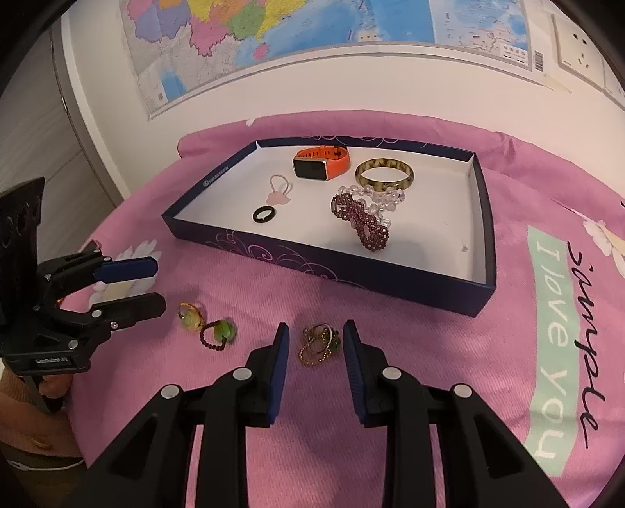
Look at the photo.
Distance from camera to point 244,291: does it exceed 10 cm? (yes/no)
yes

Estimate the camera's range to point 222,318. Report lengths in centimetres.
15.9 cm, roughly.

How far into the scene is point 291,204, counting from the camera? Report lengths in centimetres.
About 22.9 cm from the camera.

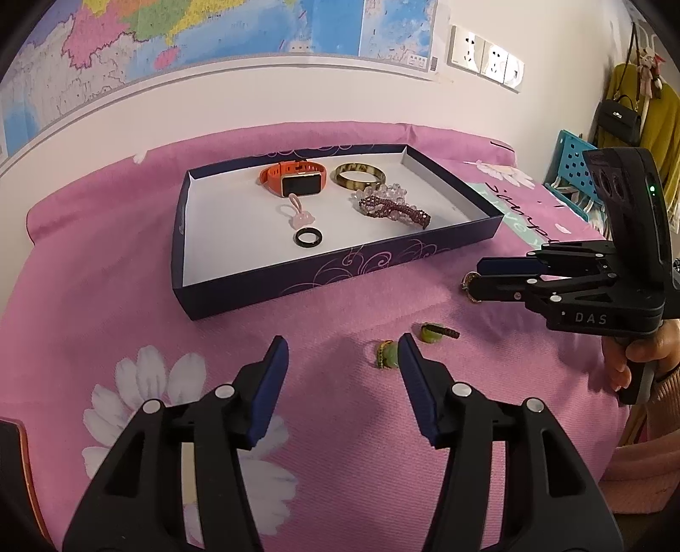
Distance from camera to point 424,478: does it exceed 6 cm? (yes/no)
yes

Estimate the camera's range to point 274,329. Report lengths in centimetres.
15.8 cm, roughly.

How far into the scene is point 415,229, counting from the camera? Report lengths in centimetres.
About 24.2 cm from the camera.

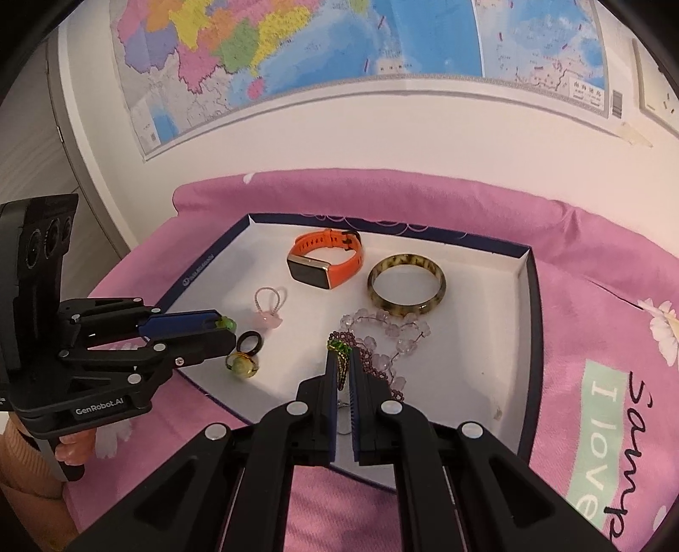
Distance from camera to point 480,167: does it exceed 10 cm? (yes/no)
yes

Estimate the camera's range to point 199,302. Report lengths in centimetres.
23.2 cm, roughly.

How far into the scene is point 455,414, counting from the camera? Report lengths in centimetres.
About 12.9 cm from the camera.

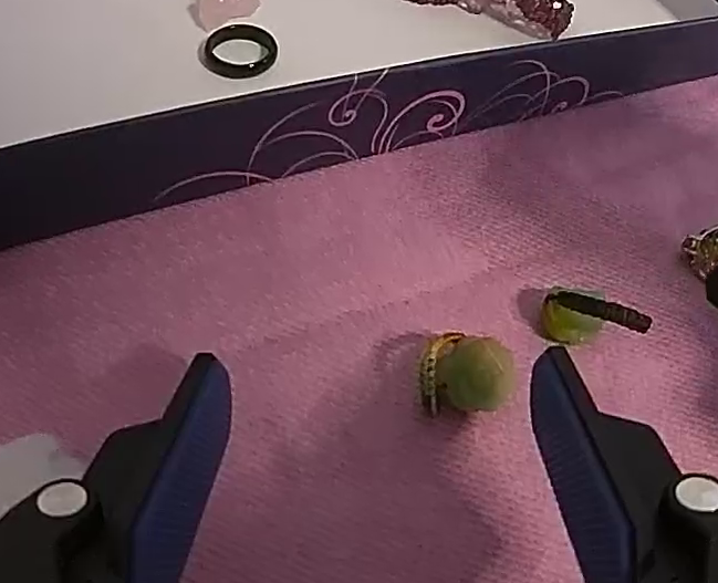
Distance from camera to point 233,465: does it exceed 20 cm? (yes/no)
no

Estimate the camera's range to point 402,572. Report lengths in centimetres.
12.3 cm, roughly.

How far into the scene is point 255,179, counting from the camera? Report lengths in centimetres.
About 16.8 cm from the camera.

